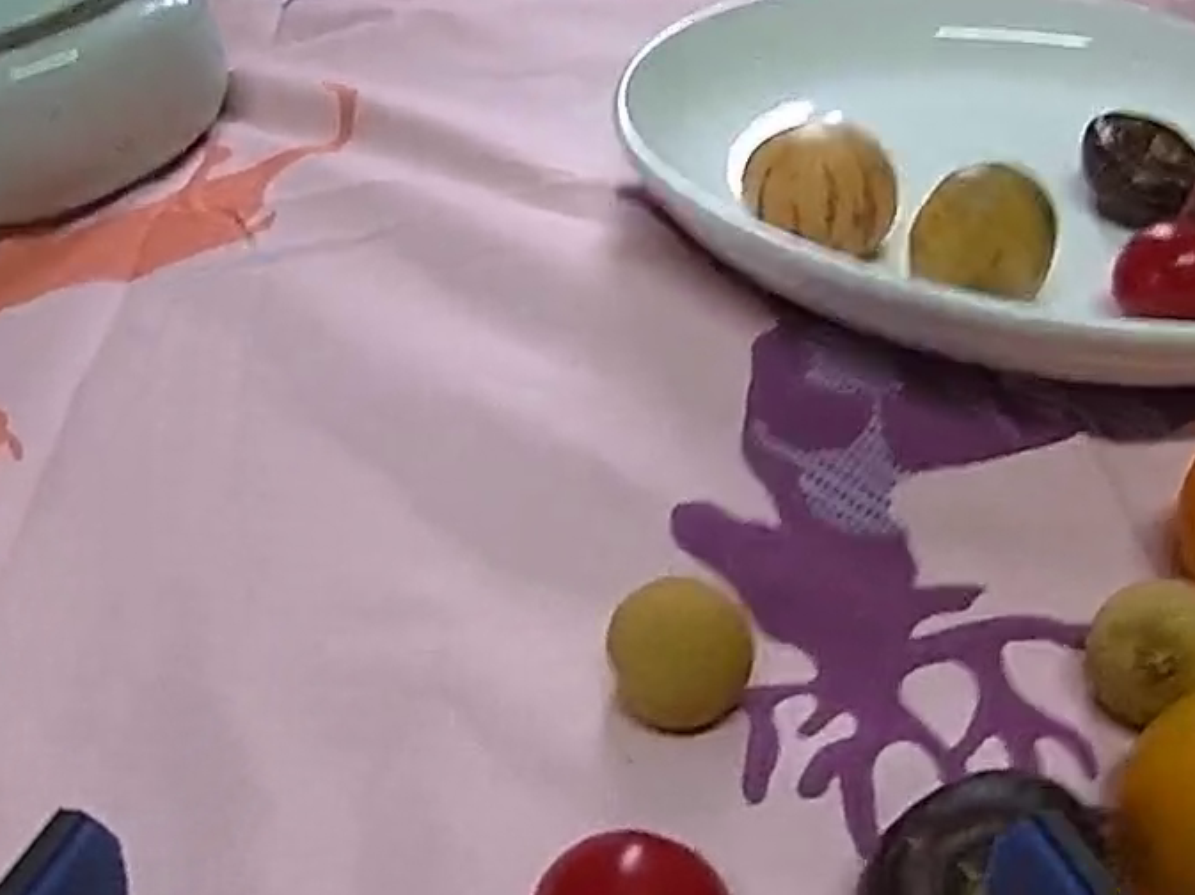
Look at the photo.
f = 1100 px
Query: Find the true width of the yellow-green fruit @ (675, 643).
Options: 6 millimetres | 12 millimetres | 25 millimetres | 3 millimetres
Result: 25 millimetres
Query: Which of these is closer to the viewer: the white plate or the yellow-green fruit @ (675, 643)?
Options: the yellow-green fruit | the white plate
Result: the yellow-green fruit
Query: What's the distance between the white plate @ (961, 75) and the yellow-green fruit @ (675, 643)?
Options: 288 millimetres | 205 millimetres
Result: 288 millimetres
